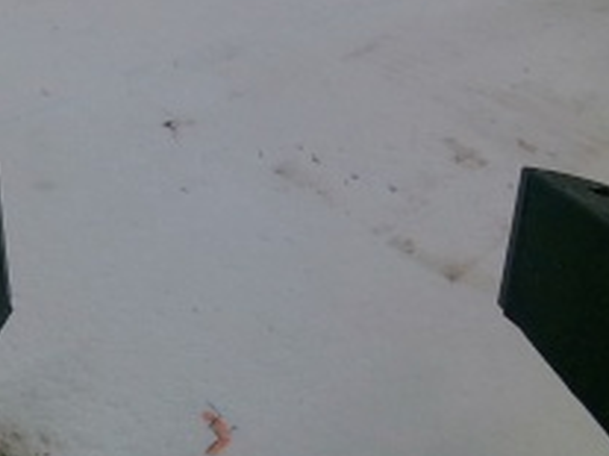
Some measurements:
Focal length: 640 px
Operator: Work out which of the point at 589,330 and the point at 483,160 is closer to the camera.
Robot: The point at 589,330
Operator: I'm wondering how far the point at 266,166 is from the point at 589,330. (Unit: cm) A rough figure will do.
Robot: 16 centimetres
Operator: Give me the direct distance from the point at 516,372 to the point at 348,239. (Unit: cm) A rough figure will do.
Robot: 6 centimetres
Operator: Say the depth of the point at 348,239. (Unit: cm) A rough figure will do.
Robot: 21 centimetres
